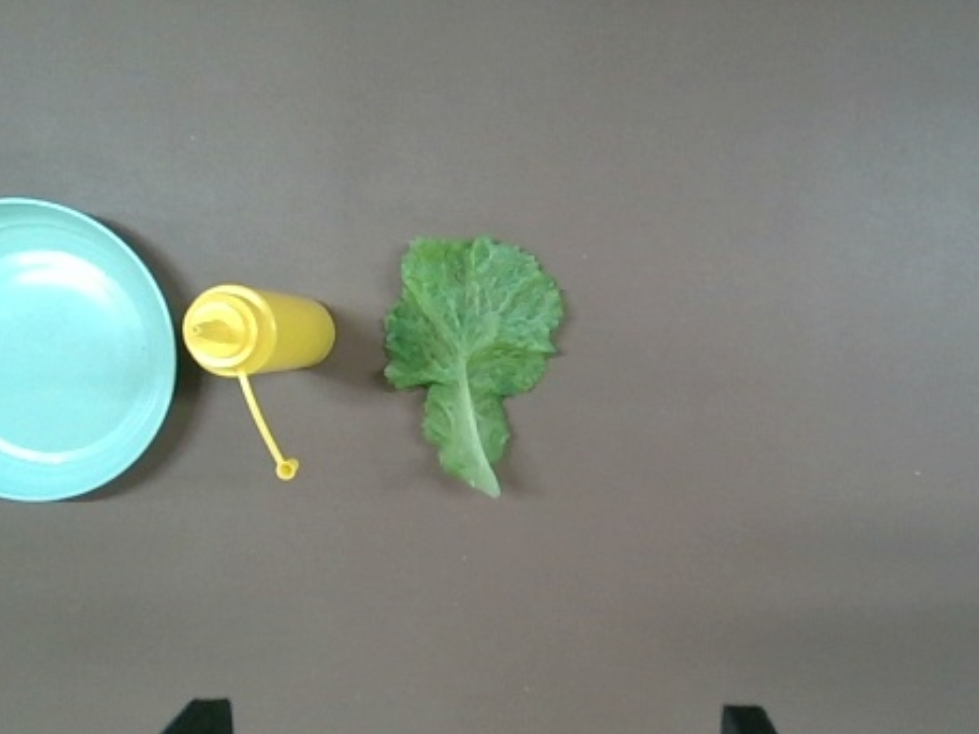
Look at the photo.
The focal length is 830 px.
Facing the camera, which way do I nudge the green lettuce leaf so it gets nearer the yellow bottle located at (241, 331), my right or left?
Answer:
right
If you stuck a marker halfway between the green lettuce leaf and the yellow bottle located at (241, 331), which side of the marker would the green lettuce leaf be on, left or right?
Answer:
right
